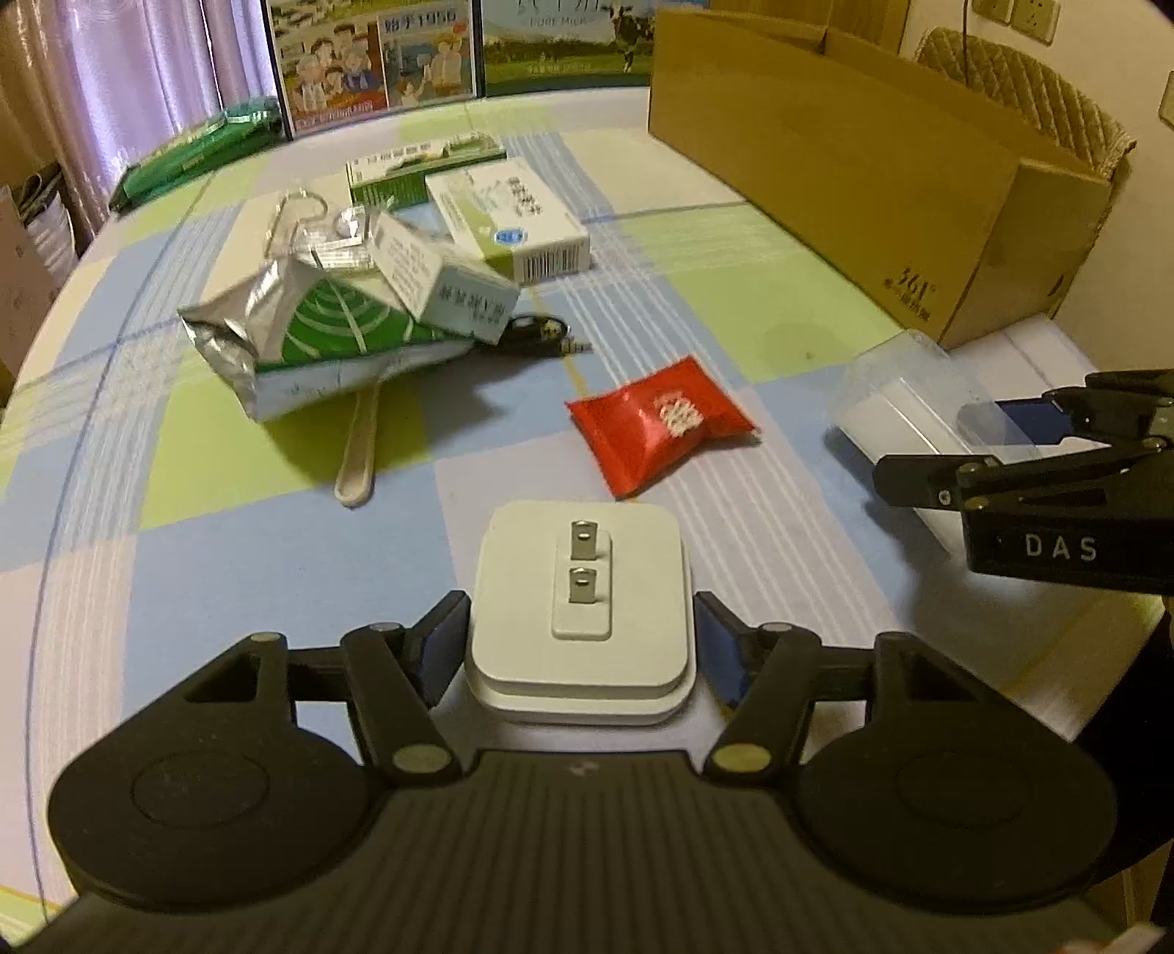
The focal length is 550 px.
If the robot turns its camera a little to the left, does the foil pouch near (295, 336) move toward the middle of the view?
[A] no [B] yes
B
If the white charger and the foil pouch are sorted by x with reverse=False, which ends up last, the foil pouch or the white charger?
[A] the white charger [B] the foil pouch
A
